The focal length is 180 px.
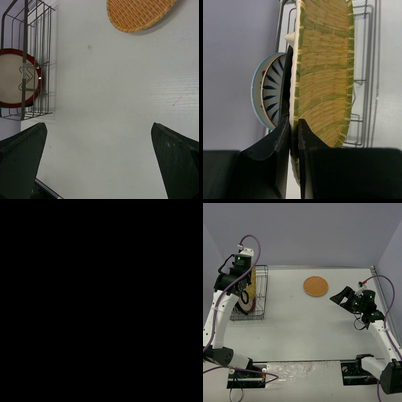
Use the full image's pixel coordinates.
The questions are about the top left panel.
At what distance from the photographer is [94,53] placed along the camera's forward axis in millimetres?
447

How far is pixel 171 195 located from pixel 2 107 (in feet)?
2.016

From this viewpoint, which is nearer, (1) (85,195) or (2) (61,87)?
(1) (85,195)

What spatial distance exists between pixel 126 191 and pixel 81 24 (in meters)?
0.435

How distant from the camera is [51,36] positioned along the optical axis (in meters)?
0.620

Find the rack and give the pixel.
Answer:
[28,57]

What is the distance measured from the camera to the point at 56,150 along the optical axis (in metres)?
0.564

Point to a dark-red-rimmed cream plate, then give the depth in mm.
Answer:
(7,77), 590 mm

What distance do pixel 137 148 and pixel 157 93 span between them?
0.372 ft

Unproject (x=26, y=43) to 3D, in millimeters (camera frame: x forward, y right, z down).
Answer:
(504, -211, -161)

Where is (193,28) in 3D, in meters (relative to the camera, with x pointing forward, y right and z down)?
(0.276, 0.148, -0.111)

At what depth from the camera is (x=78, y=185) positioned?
1.557 ft

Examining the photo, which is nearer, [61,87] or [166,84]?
[166,84]

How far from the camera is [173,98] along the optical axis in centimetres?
29.4

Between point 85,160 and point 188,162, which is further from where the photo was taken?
point 85,160

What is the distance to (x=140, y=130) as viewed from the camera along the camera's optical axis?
339 mm

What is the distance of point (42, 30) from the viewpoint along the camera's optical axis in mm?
631

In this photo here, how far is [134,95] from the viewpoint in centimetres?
35.2

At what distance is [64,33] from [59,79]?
14.5 cm
